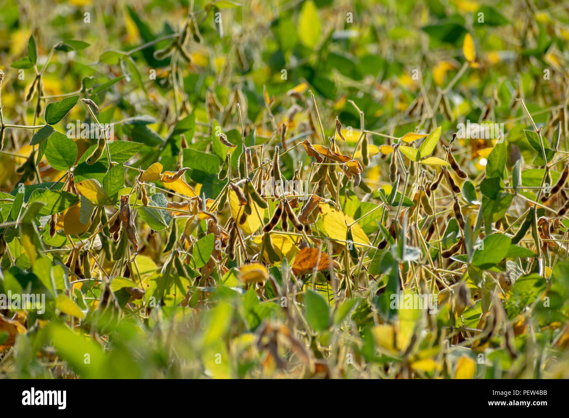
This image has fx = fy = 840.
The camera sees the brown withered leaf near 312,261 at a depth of 83.9 cm.
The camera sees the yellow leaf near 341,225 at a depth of 87.0 cm.
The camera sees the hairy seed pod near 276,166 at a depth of 85.6 cm.
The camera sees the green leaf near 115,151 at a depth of 93.9 cm.
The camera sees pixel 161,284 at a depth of 82.7 cm.
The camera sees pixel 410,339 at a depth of 70.4 cm.
